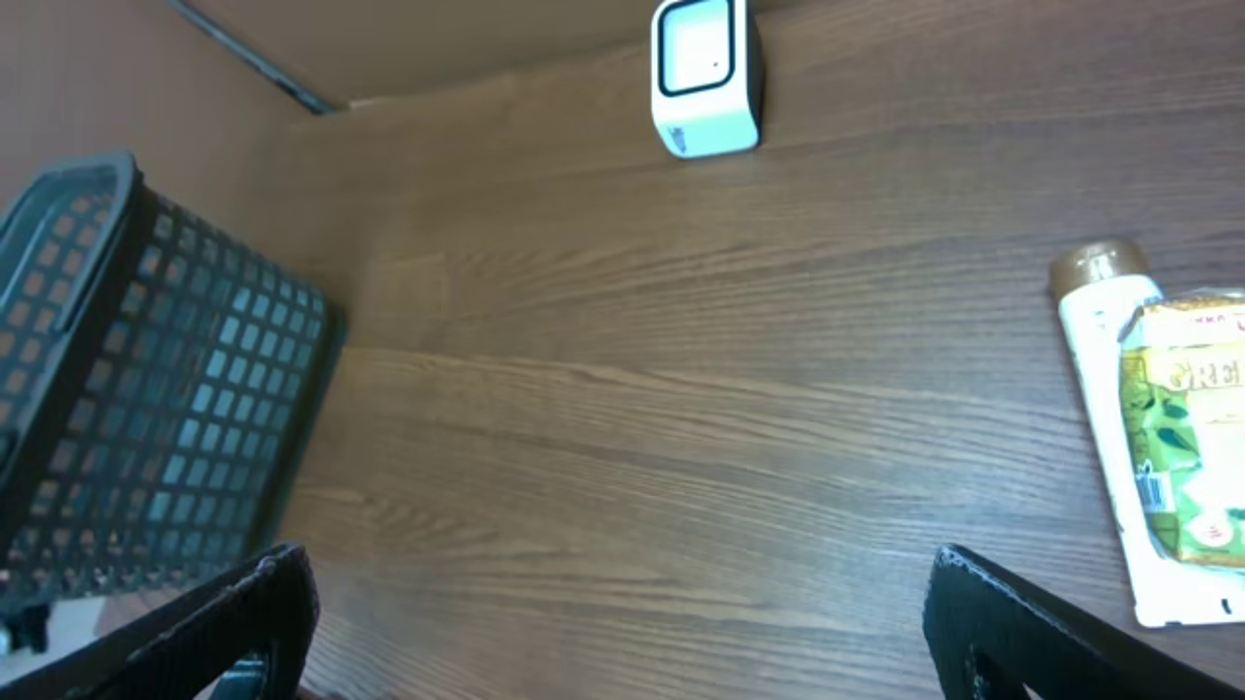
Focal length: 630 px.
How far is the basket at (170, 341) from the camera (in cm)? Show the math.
Actual size: about 37.2 cm
Edge pixels: (171, 203), (171, 586)
Apparent size = 586 - 203 = 383 px
Distance from the camera = focal length * actual size / apparent size = 630 * 37.2 / 383 = 61.2 cm
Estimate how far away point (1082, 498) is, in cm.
37.7
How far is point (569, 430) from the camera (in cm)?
57.4
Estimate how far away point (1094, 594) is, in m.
0.360
